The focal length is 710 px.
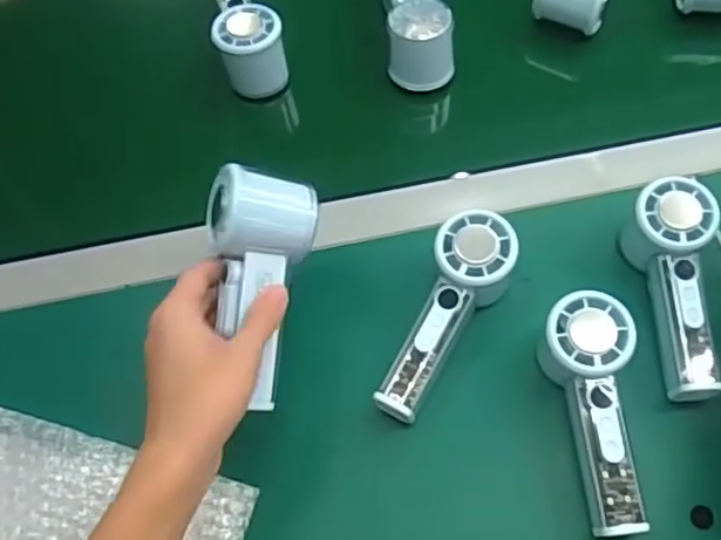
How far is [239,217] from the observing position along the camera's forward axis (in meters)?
0.44

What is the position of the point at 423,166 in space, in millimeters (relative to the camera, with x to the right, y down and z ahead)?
(69, -111, 768)

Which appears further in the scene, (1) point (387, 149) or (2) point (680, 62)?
(1) point (387, 149)

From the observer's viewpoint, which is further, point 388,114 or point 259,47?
point 388,114

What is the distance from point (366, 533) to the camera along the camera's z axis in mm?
504

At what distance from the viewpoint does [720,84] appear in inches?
27.11

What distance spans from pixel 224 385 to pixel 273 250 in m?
0.10

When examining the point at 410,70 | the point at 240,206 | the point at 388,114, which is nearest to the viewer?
the point at 240,206

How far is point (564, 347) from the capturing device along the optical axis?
456mm

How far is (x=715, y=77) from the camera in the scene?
68.5cm

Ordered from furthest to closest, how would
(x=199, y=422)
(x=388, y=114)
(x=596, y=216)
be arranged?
(x=388, y=114) > (x=596, y=216) > (x=199, y=422)

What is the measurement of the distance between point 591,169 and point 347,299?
0.769 feet

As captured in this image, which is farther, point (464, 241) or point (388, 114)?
point (388, 114)

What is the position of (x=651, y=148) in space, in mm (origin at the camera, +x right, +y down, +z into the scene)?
(248, -104, 592)

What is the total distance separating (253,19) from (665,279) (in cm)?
39.6

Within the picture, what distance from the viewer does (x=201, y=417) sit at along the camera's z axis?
397 millimetres

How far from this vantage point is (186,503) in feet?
1.28

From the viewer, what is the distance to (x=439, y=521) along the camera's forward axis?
19.83 inches

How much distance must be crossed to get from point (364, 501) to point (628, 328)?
225 mm

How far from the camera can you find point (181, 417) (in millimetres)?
396

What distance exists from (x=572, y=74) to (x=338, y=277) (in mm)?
312

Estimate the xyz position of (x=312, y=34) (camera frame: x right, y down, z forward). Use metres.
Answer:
(-0.047, -0.238, 0.728)

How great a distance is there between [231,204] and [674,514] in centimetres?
35.6
